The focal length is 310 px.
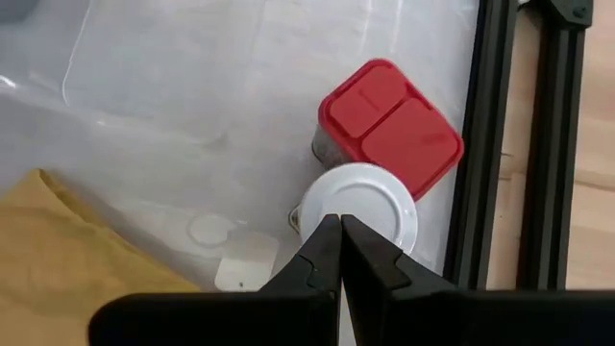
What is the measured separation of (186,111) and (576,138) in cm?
29.0

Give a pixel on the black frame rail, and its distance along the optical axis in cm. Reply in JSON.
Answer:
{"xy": [485, 144], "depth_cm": 23.0}

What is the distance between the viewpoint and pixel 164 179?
0.220m

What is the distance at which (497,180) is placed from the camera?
0.224 meters

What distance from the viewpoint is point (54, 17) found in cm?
23.0

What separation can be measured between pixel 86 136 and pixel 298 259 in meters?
0.223

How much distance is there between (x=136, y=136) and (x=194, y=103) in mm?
47

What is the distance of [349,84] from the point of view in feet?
0.509

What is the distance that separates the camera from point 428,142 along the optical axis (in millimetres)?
152

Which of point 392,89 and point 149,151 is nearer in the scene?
point 392,89

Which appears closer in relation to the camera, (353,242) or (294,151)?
(353,242)

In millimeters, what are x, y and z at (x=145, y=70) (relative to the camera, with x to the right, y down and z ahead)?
(-125, -77, 229)

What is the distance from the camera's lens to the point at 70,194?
0.203m

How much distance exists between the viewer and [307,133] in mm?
231

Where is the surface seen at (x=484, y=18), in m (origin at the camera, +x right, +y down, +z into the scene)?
(0.135, -0.123, 0.244)

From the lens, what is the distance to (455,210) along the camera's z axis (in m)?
0.228

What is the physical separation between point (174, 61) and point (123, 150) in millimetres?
76
